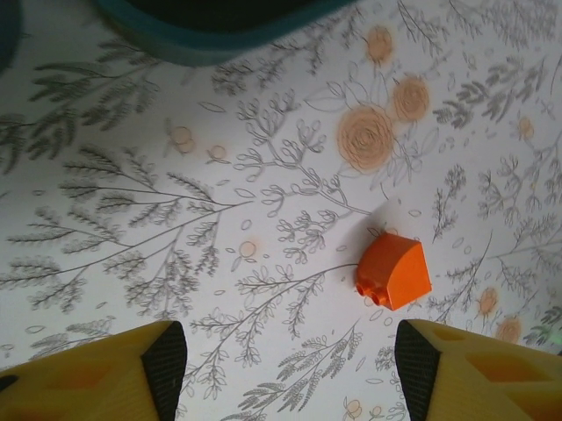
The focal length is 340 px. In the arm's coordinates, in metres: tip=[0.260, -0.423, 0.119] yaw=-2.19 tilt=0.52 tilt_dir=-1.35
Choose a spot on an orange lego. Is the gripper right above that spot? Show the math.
Orange lego: pixel (392, 276)
Going straight down, the gripper lands at: (223, 262)
Error right in the picture ≈ 0.086 m
Error up in the picture ≈ -0.009 m
Picture right, in the arm's axes = (cos(yaw), sin(yaw)) = (cos(-2.19), sin(-2.19)) = (-0.580, -0.814)
Picture up, in the arm's axes = (-sin(yaw), cos(yaw)) = (0.814, -0.580)
Move = error right × picture right + error up × picture up = 0.086 × (-0.580, -0.814) + (-0.009) × (0.814, -0.580) = (-0.057, -0.065) m
Goal = tip + move = (0.260, -0.423) + (-0.057, -0.065) = (0.203, -0.488) m
Length of the move = √((-0.057)² + (-0.065)²) = 0.086 m
Lined up (within 0.02 m)? 0.086 ≥ 0.02, so no
